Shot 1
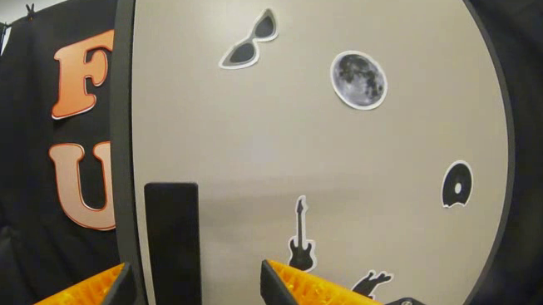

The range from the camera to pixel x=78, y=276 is 615 millimetres.
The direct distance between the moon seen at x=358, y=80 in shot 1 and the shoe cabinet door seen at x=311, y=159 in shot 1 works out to 69 millimetres.
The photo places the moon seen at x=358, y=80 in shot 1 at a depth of 173 millimetres.
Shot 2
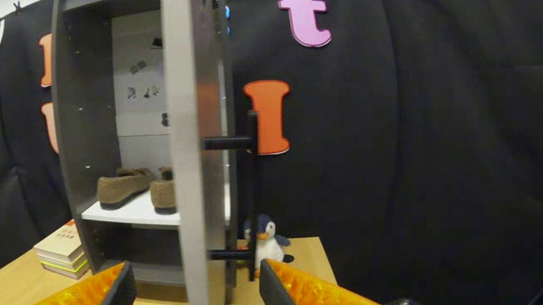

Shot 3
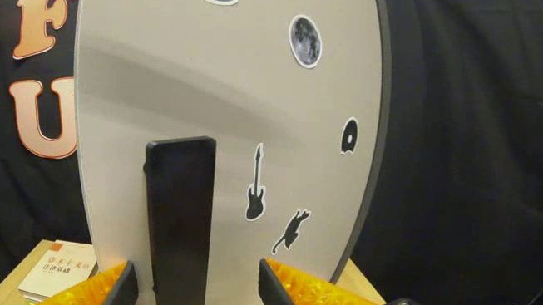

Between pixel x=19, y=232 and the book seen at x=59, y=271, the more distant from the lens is pixel x=19, y=232.
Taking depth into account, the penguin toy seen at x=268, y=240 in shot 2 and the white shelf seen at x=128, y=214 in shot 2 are 416 millimetres apart.
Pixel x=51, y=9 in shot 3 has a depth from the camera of 518 millimetres.
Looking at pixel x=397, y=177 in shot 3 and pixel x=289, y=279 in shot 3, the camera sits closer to pixel x=289, y=279 in shot 3.
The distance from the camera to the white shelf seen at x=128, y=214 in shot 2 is 520 millimetres.
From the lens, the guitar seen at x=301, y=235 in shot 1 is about 168 millimetres away.
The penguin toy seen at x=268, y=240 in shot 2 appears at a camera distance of 768 millimetres.
